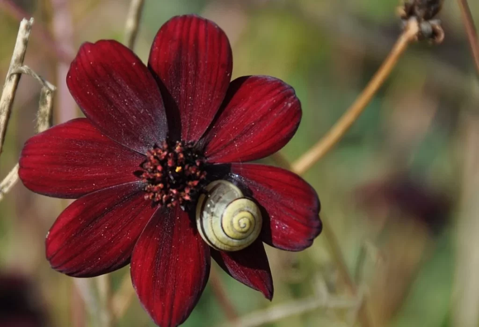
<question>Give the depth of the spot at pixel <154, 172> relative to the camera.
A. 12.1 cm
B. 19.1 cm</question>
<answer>A. 12.1 cm</answer>
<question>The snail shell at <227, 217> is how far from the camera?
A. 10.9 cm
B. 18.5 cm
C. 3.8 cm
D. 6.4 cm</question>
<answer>A. 10.9 cm</answer>
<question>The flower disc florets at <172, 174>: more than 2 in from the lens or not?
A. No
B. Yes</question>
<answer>B. Yes</answer>
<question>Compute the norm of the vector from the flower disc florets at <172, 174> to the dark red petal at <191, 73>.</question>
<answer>1.6 cm</answer>
